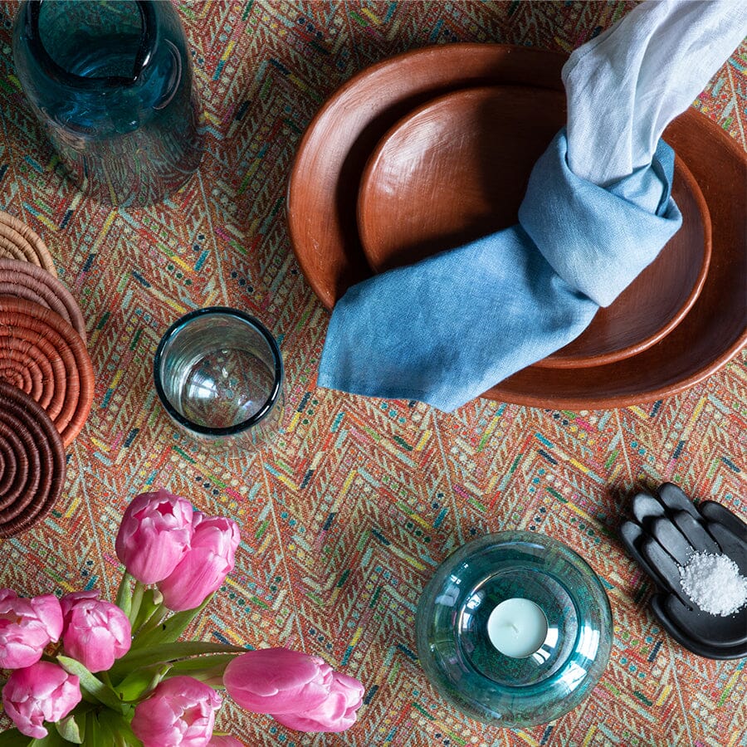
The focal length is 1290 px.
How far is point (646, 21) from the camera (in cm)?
73.2
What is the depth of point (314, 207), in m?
0.806
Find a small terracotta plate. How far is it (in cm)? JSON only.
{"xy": [485, 196], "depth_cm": 81.9}
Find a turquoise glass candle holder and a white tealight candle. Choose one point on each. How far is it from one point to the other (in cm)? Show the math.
Turquoise glass candle holder: pixel (519, 627), depth ≈ 80.4 cm
White tealight candle: pixel (517, 627), depth ≈ 80.4 cm
Offset across the image ≈ 0.1 cm
Depth offset = 80.4 - 80.4 = 0.0 cm
Distance = √(offset across the image² + depth offset²) = √(0.1² + 0.0²) = 0.1 cm
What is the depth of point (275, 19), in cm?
86.5
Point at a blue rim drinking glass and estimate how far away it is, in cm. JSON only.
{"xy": [221, 378], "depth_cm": 85.1}
